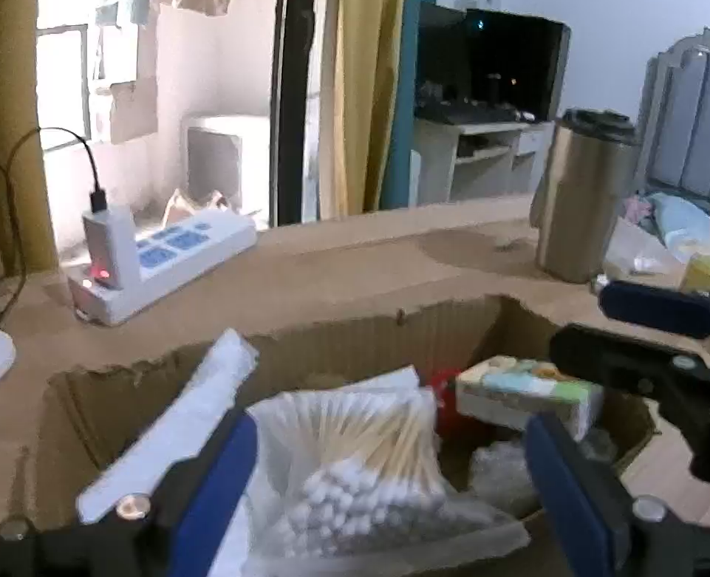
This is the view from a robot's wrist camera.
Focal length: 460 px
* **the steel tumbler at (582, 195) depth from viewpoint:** 37.3 centimetres
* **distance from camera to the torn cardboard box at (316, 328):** 21.9 centimetres
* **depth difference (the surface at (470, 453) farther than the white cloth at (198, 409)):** 7.4 centimetres
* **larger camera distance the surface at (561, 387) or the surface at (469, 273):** the surface at (469, 273)
